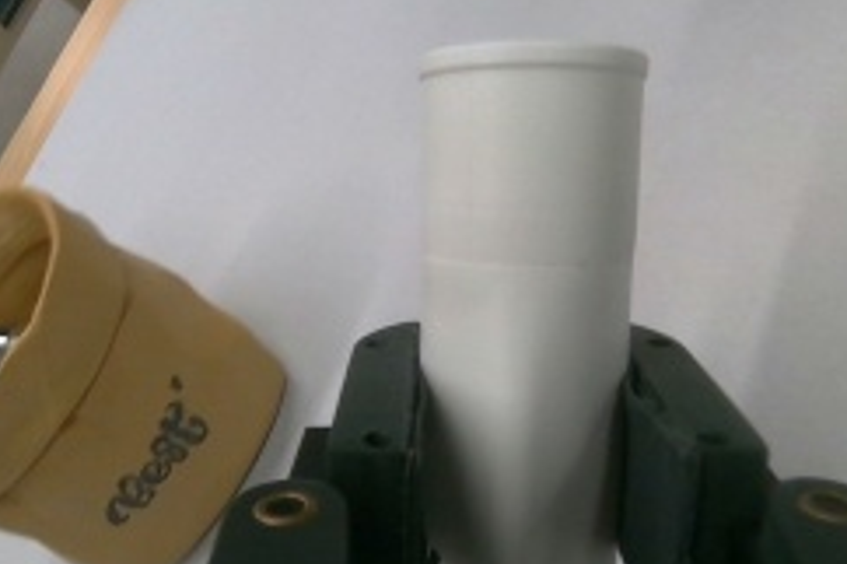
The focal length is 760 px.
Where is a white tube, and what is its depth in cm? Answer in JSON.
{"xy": [530, 103], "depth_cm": 7.7}
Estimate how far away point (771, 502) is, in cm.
7.0
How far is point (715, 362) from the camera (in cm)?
15.9
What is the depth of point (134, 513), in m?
0.19
